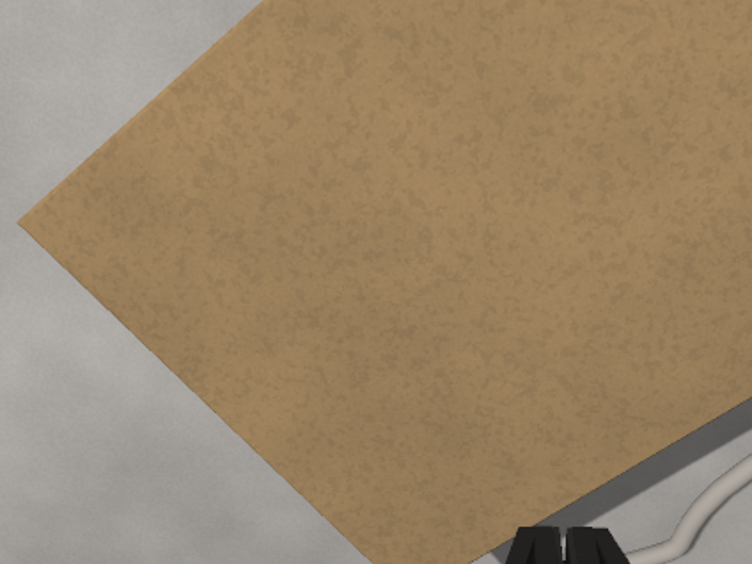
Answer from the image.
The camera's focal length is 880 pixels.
<question>In this wrist-cam shot, is point (2, 525) right of the fingers?</question>
<answer>No.</answer>
<question>how far should the hand go to the side and up or down to be in front of the box at (492, 215)</question>
<answer>Left by 0.7 cm / up by 1.2 cm.</answer>
<question>What's the depth to the box at (492, 215)?</question>
<answer>16.2 cm.</answer>
<question>how far do I still have to push forward to be even with point (2, 525)</question>
<answer>13.1 cm.</answer>
